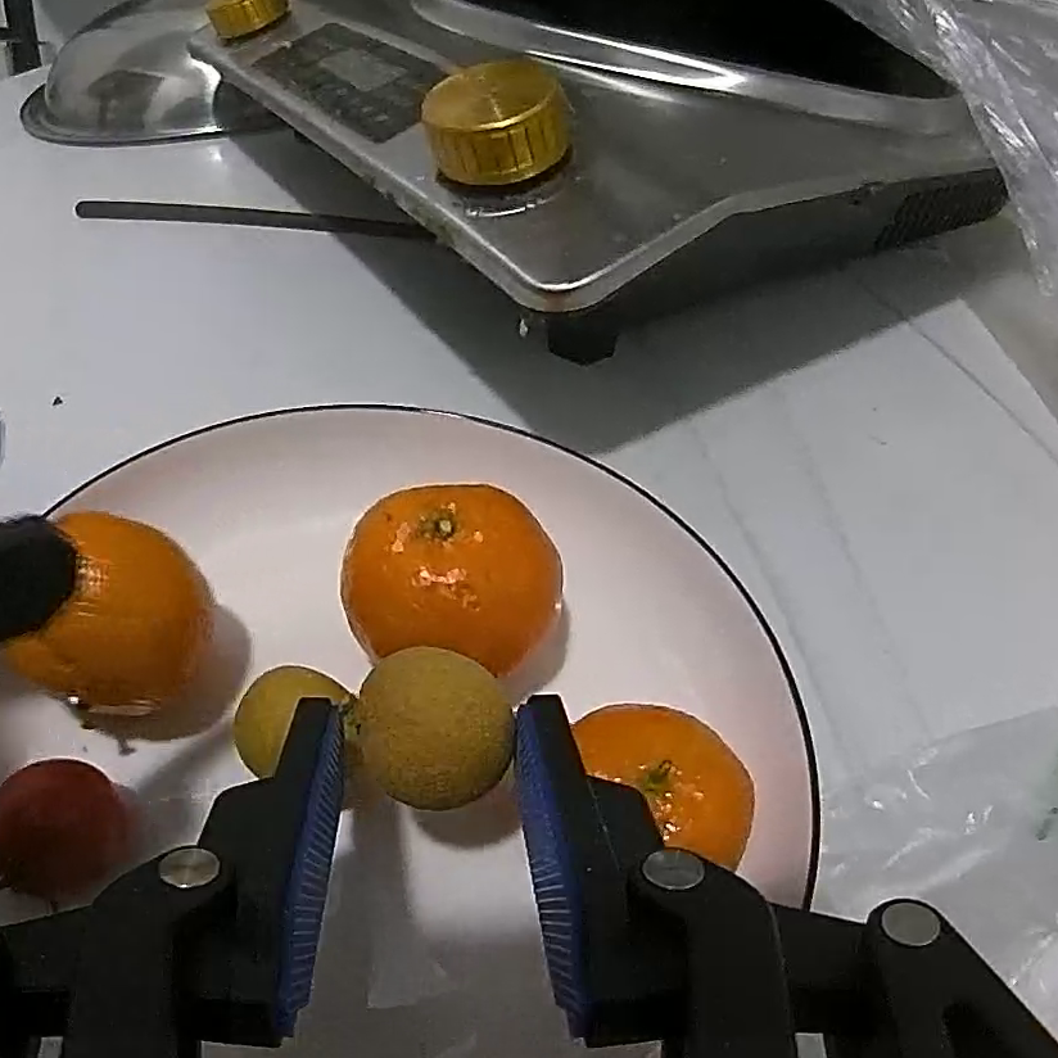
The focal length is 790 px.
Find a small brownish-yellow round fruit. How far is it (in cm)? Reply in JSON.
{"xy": [435, 728], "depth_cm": 11.3}
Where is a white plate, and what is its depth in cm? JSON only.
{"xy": [747, 623], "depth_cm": 15.1}
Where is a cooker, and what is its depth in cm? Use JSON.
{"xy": [645, 186], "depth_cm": 18.7}
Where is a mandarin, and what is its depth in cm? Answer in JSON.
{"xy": [452, 578], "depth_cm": 14.3}
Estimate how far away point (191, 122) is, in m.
0.429
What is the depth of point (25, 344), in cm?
27.1
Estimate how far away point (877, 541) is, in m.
0.207
